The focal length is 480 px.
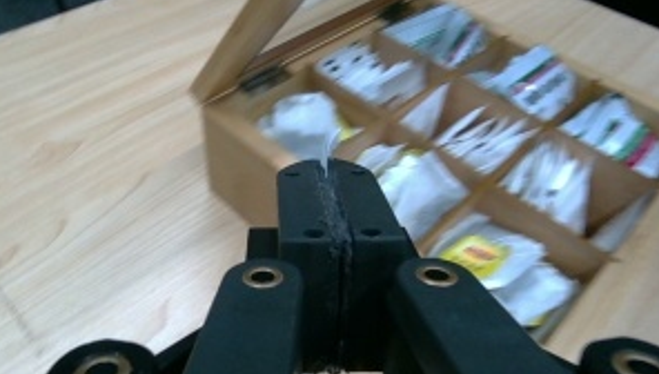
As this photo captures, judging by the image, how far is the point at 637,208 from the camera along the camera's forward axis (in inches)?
10.88

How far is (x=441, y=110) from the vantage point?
340 millimetres

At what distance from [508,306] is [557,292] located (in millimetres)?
29

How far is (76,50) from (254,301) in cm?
44.6

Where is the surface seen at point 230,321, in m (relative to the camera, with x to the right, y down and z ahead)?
(-0.014, 0.019, 0.065)

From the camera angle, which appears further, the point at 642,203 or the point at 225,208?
the point at 225,208

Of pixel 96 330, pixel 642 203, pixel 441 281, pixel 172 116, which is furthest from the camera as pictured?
pixel 172 116

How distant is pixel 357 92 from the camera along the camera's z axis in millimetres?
307

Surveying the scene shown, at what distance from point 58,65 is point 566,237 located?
412 mm

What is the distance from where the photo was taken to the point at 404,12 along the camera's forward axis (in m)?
0.384

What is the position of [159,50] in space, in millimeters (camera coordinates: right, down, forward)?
(-159, -127, 442)

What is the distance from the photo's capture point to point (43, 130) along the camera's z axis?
1.162ft

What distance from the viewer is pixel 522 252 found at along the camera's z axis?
0.818ft

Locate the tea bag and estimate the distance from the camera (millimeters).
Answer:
(306, 123), 300 millimeters

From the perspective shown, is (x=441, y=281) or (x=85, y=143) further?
(x=85, y=143)

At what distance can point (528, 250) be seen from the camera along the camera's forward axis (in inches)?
9.87

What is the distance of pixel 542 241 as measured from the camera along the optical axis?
0.257 metres

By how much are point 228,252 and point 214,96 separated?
97 millimetres
